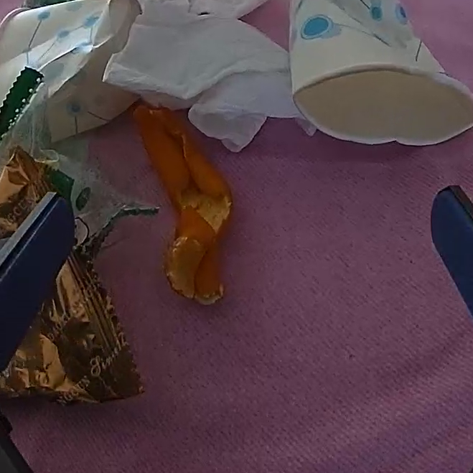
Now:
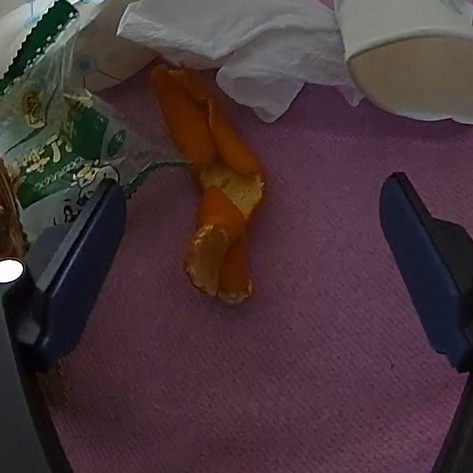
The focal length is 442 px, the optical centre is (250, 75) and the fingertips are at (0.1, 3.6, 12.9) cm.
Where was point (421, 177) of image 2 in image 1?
[371, 193]
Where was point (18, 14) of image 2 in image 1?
[15, 63]
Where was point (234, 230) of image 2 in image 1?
[206, 242]
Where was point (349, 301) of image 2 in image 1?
[309, 300]
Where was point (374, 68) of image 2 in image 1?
[318, 102]
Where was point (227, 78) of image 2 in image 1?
[198, 115]
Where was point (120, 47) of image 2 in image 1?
[106, 91]
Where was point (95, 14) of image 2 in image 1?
[83, 63]
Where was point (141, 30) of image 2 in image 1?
[123, 77]
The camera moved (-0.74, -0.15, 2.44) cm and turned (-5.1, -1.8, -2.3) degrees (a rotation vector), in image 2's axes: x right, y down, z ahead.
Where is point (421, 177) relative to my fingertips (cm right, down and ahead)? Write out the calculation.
Same point in image 1: (371, 193)
Lens distortion: too large to triangulate
Depth by eye ≈ 13.7 cm
Right of the camera ≈ 5.7 cm
Down from the camera ≈ 3.4 cm
From the fingertips = (right, down, depth) − fingertips = (5.7, 3.4, 13.7) − (0.1, 3.6, 12.9) = (5.6, -0.2, 0.8) cm
Would closing now pinch that exact spot? no
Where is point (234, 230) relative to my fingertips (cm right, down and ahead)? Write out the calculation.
Same point in image 1: (206, 242)
Lens distortion: small
Without the rotation = (206, 242) rotated by (5.1, 1.8, 2.3) degrees = (215, 196)
Parallax in y = 196 − 230 = -34 px
Pixels from centre = 196 − 75 = 121 px
Depth = (focal length × move down − pixels from centre × move ahead) ÷ parallax = (442 × (-0.15) − 121 × 2.44) ÷ (-34) = (-66.3 − 295.24) ÷ (-34) = -361.54 ÷ (-34) = 10.6 cm
Right of the camera ≈ -0.4 cm
Down from the camera ≈ 3.9 cm
From the fingertips = (right, down, depth) − fingertips = (-0.4, 3.9, 10.6) − (0.1, 3.6, 12.9) = (-0.5, 0.3, -2.3) cm
Would closing now pinch that exact spot? yes
